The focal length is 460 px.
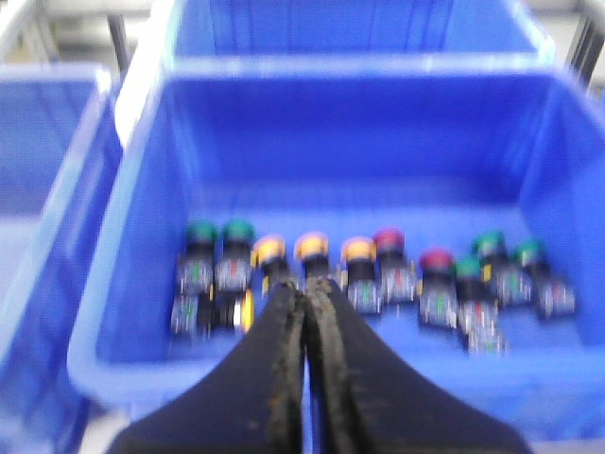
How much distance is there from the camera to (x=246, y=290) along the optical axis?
454 millimetres

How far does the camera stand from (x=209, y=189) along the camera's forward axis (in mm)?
574

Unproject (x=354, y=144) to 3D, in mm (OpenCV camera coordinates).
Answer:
(60, -72, 540)

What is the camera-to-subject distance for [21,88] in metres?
0.47

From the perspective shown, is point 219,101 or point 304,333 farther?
point 219,101

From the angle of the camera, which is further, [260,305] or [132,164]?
[260,305]

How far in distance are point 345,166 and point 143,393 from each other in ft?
1.22

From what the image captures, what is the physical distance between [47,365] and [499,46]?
59.4cm

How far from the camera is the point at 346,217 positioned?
0.55 metres

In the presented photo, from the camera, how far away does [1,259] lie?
49.7 cm

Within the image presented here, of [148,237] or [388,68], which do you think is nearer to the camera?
[148,237]

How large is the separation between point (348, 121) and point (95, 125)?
25.7 cm

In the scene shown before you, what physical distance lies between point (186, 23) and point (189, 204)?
22.6 cm

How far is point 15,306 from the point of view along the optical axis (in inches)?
11.50

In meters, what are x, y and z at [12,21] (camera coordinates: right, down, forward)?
(-0.547, -0.348, 0.878)

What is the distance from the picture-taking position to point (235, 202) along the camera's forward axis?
22.14 inches

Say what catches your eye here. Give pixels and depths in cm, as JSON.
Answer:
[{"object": "blue crate", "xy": [123, 236], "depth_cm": 33.1}]

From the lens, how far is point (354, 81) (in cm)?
47.7
